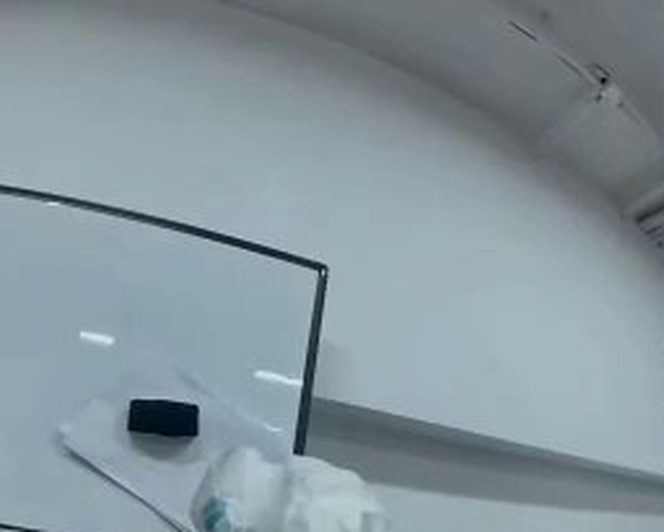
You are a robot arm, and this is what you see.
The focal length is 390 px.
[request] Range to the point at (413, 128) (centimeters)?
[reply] The point at (413, 128) appears at a camera distance of 161.9 centimeters.
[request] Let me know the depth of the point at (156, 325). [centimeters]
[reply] The camera is separated from the point at (156, 325) by 65.7 centimeters.
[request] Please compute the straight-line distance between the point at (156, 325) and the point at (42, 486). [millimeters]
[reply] A string stretched from the point at (156, 325) to the point at (42, 486) would measure 328 millimeters.
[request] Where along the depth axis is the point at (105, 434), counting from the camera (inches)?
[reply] The point at (105, 434) sits 20.6 inches from the camera.
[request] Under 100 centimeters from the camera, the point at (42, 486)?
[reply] yes
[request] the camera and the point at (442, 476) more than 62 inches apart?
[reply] no
